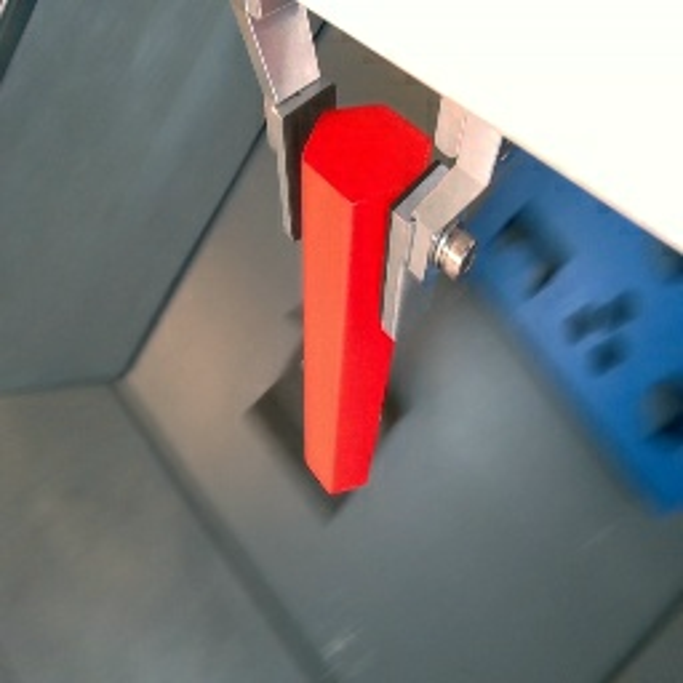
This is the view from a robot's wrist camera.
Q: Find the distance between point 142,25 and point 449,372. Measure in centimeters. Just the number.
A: 38.4
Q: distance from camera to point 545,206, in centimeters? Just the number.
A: 33.6
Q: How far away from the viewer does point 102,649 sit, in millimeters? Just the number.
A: 403
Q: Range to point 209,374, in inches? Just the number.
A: 19.0
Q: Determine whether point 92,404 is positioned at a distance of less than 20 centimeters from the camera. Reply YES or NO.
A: NO
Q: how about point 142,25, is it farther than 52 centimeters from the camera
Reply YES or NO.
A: NO
